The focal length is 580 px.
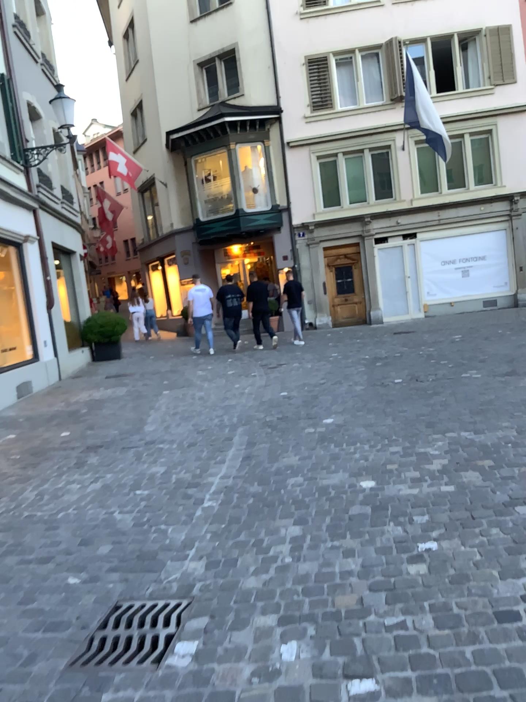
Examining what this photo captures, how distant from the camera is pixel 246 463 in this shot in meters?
4.38

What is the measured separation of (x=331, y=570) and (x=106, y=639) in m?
0.98

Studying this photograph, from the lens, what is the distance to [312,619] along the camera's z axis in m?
2.23

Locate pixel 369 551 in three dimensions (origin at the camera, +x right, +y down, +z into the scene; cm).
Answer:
(50, 96, 270)

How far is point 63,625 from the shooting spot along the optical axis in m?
2.45

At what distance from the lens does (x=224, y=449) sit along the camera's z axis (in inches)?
191

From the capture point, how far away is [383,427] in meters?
4.81

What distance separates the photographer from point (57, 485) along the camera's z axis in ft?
14.1

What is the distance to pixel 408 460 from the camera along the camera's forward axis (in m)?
3.89

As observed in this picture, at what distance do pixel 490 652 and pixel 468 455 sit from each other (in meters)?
2.05

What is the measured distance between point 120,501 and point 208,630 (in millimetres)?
1705

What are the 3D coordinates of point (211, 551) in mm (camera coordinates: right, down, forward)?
(-257, 1051, 2959)

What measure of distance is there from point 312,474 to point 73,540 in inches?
60.7

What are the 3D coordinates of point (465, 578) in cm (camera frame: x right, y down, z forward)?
(82, 94, 235)

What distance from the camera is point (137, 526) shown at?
340 centimetres

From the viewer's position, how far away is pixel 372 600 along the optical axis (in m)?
2.30
